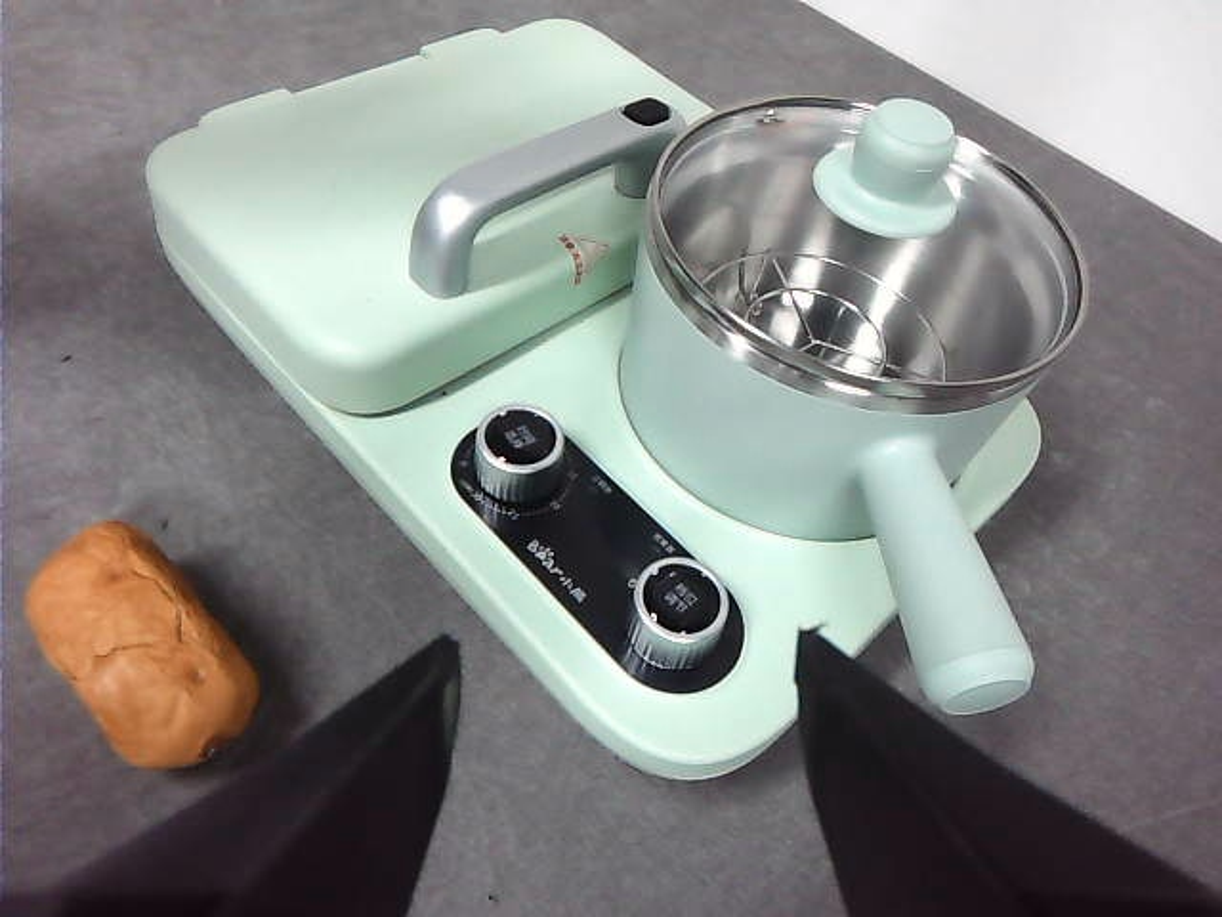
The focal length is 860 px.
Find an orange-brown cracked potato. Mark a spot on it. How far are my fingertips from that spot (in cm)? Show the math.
Where the fingertips would meet: at (633, 662), depth ≈ 12.3 cm
Orange-brown cracked potato: at (163, 679), depth ≈ 28.2 cm
Forward = object depth − fingertip depth = 28.2 − 12.3 = 15.9 cm
Right of the fingertips ≈ -15.2 cm
Down from the fingertips ≈ 4.3 cm
Straight-line distance = √(forward² + right² + down²) = √(15.9² + (-15.2)² + 4.3²) = 22.4 cm
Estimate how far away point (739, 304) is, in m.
0.356
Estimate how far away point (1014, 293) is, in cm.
32.7
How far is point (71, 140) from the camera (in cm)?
50.5
